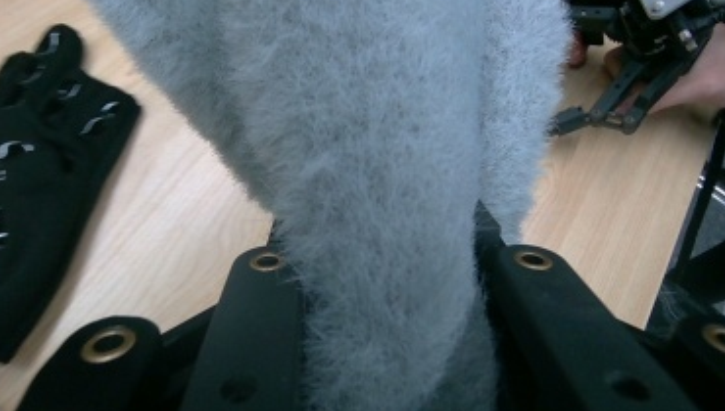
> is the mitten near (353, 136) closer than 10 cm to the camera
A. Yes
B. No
A
